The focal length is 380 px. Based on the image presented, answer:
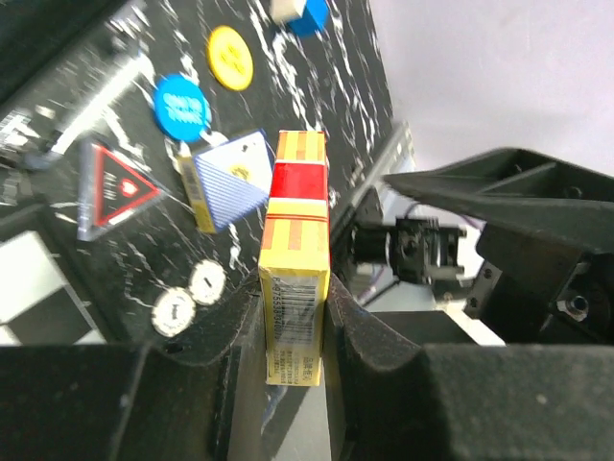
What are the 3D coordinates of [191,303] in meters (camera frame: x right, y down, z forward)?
(-0.092, 0.059, 0.318)

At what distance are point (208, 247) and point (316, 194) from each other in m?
0.218

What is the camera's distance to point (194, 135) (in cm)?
30.7

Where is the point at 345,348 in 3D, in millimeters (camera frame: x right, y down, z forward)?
(9, 23, 76)

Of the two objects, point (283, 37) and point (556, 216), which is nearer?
point (556, 216)

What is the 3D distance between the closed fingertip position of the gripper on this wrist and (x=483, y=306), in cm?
12.8

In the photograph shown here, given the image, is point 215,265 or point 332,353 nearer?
point 332,353

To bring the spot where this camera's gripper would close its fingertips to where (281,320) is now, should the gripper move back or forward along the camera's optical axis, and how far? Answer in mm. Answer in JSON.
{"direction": "back", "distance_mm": 27}

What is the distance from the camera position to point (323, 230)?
0.121 metres

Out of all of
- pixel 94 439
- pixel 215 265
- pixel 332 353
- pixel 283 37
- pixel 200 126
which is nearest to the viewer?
pixel 94 439

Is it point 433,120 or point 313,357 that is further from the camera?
point 433,120

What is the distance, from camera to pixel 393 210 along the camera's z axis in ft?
2.231

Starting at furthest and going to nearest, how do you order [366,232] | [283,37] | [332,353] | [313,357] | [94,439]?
[366,232], [283,37], [313,357], [332,353], [94,439]

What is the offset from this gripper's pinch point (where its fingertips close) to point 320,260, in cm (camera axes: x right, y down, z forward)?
(0.8, -1.0, -3.9)

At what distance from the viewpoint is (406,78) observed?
2.089ft

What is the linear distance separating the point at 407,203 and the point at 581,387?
0.716 m

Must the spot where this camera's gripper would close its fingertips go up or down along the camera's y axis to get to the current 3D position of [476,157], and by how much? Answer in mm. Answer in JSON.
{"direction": "up", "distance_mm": 56}

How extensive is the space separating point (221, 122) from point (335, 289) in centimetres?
26.3

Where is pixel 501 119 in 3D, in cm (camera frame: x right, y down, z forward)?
(33.7, -19.1, 62.4)

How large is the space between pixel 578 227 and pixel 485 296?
0.085m

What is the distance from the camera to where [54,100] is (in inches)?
8.86

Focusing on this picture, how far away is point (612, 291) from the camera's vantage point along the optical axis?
0.536 ft

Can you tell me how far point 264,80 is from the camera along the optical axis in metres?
0.381

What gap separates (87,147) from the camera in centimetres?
23.7

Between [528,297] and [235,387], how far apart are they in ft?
0.568

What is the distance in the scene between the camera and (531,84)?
1.856ft

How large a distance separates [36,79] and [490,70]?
606mm
